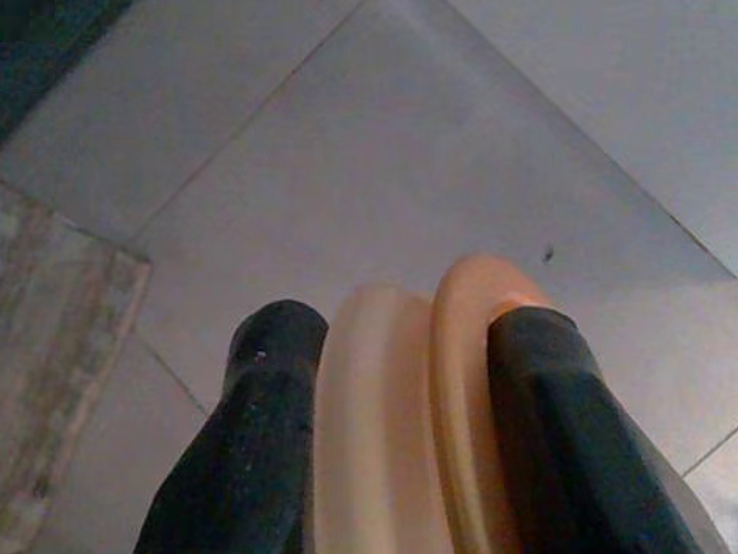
1. Is it the spot at pixel (356, 459) or the spot at pixel (712, 295) that's farther from the camera?
The spot at pixel (712, 295) is further away.
2. What's the z-distance of the spot at pixel (292, 270) from the camera?
That's 69.0cm.
3. Quick sanity check: the spot at pixel (269, 136) more than 90cm out from the camera? (yes/no)
no
4. Find out if the spot at pixel (166, 281) is farther than 50cm from the camera
(yes/no)
yes
5. Let me know the depth of the spot at pixel (141, 412).
I'd say 70.5cm.
